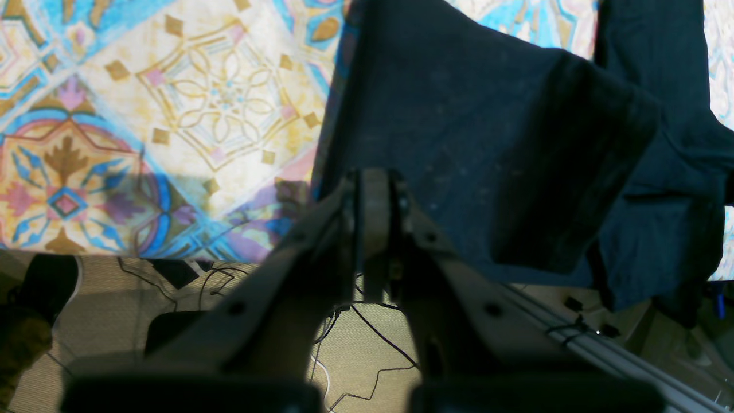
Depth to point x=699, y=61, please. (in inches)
~11.9 inches

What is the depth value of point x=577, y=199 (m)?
~0.238 meters

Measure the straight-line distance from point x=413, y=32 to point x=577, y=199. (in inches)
~6.8 inches

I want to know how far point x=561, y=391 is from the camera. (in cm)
~3.8 centimeters

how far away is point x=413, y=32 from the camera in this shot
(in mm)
~178 millimeters

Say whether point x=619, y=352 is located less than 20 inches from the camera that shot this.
yes

